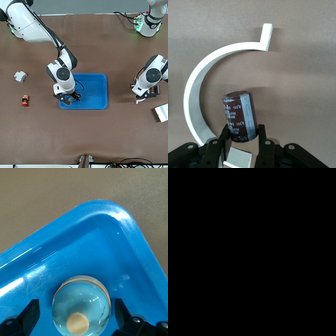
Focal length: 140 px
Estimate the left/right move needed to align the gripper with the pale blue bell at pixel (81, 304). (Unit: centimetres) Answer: right 0.7
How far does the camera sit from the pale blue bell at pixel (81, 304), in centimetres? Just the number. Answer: 12.2
